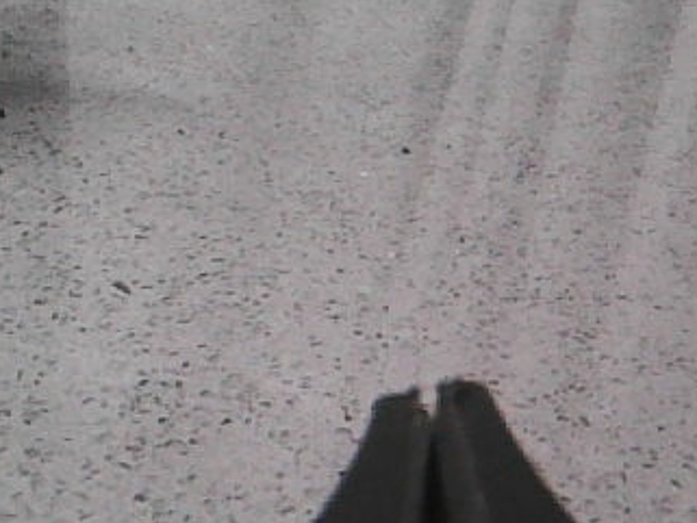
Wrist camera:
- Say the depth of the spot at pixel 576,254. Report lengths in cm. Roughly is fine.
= 31
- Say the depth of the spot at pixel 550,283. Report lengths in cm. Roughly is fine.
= 30
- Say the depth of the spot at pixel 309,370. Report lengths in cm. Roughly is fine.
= 26
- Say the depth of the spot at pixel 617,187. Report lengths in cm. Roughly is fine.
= 36
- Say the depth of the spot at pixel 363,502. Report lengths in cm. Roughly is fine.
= 9
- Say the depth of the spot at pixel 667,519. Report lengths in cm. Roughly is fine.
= 22
